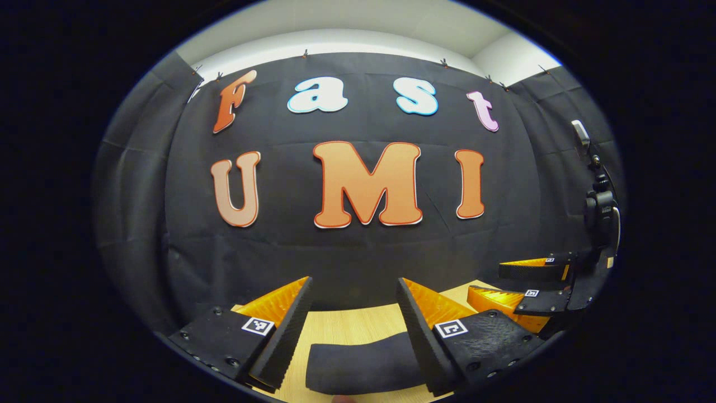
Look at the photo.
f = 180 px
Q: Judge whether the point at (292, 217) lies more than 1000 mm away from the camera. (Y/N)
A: N
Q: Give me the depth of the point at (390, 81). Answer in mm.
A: 514 mm
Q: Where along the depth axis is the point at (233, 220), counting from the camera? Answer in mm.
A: 503 mm
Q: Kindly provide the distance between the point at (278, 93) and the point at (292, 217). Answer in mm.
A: 523 mm
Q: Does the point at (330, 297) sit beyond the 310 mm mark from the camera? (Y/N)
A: Y
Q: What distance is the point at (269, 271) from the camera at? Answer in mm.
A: 537 mm
